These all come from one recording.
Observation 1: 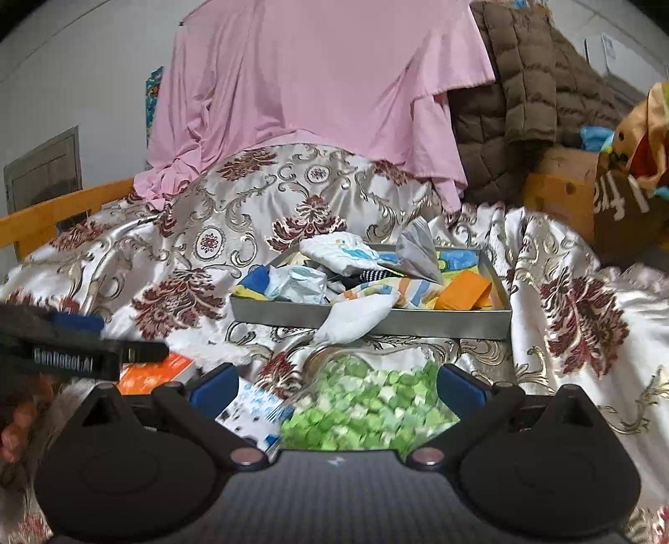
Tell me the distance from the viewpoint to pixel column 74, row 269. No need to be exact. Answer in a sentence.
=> The estimated depth of pixel column 74, row 269 from the camera is 32 centimetres.
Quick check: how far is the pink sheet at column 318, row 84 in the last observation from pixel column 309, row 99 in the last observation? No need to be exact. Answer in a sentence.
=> The 3D distance between the pink sheet at column 318, row 84 in the last observation and pixel column 309, row 99 in the last observation comes to 7 centimetres.
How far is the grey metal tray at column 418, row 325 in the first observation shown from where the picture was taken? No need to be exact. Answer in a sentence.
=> The picture puts the grey metal tray at column 418, row 325 in the first observation shown at a depth of 33 centimetres.
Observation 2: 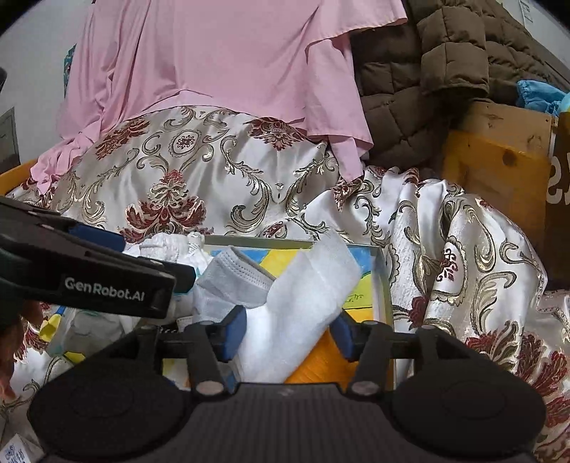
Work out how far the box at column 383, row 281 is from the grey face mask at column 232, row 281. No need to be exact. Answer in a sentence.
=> The distance from the box at column 383, row 281 to the grey face mask at column 232, row 281 is 17 centimetres.
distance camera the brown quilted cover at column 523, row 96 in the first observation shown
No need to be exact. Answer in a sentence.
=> Along the camera's viewing axis, the brown quilted cover at column 523, row 96 in the first observation shown is 49 centimetres out.
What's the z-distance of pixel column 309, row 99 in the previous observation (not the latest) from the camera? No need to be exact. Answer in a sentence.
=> Measured from the camera, pixel column 309, row 99 in the previous observation (not the latest) is 91 centimetres away.
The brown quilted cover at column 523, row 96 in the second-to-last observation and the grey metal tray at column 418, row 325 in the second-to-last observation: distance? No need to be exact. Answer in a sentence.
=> As the crow flies, the brown quilted cover at column 523, row 96 in the second-to-last observation to the grey metal tray at column 418, row 325 in the second-to-last observation is 59 centimetres.
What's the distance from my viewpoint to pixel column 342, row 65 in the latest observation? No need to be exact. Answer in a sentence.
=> The camera depth at pixel column 342, row 65 in the latest observation is 46 centimetres.
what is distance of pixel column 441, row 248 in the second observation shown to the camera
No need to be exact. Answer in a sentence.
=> The distance between the camera and pixel column 441, row 248 in the second observation shown comes out to 26 centimetres.
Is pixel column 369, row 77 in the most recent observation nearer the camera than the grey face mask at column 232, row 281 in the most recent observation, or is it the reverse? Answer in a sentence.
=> Of the grey face mask at column 232, row 281 in the most recent observation and pixel column 369, row 77 in the most recent observation, the one nearer the lens is the grey face mask at column 232, row 281 in the most recent observation.
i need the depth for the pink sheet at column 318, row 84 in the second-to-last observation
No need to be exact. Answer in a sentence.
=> As far as I can tell, the pink sheet at column 318, row 84 in the second-to-last observation is 90 centimetres from the camera.
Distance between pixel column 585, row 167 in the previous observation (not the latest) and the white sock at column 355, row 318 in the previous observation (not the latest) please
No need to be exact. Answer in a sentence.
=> Taking depth into account, pixel column 585, row 167 in the previous observation (not the latest) and the white sock at column 355, row 318 in the previous observation (not the latest) are 56 centimetres apart.
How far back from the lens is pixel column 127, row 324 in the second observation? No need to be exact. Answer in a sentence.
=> The distance between the lens and pixel column 127, row 324 in the second observation is 20 centimetres.
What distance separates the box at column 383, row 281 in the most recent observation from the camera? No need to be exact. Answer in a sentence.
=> As far as I can tell, the box at column 383, row 281 in the most recent observation is 26 centimetres from the camera.
